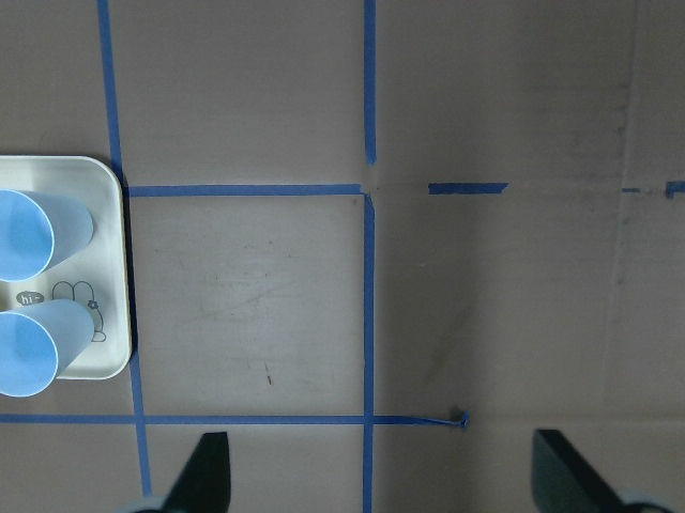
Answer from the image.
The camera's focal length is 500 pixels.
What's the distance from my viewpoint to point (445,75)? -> 17.7 inches from the camera.
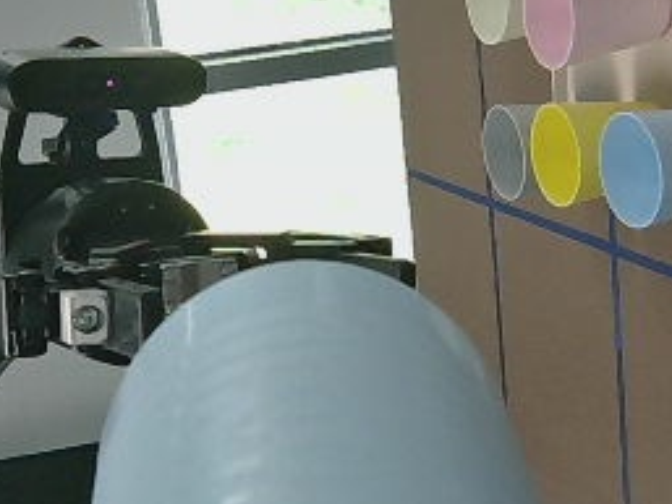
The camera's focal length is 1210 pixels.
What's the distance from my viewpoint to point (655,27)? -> 34.1 inches from the camera.
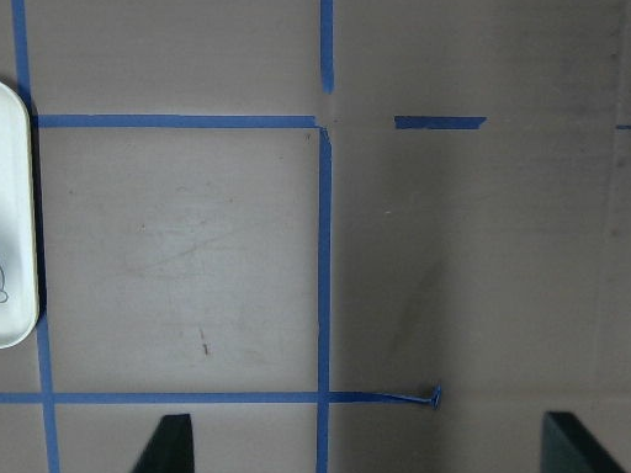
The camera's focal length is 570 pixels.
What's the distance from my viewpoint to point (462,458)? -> 20.5 inches from the camera.
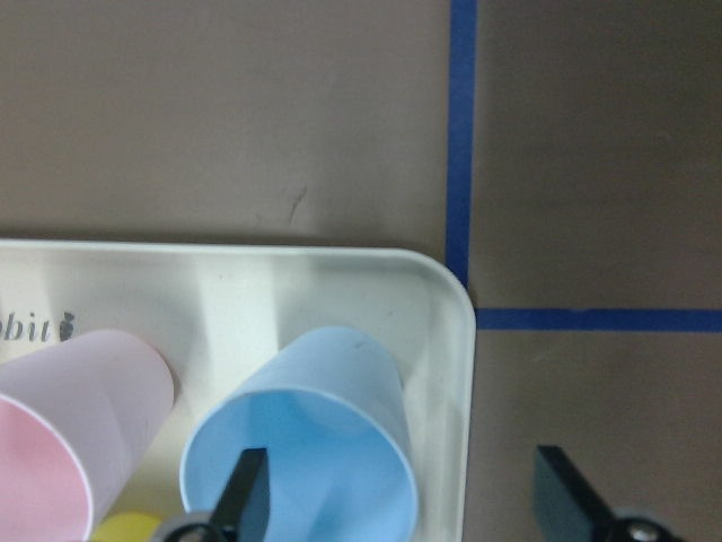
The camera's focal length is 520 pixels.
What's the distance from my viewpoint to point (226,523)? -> 4.4 inches from the camera.
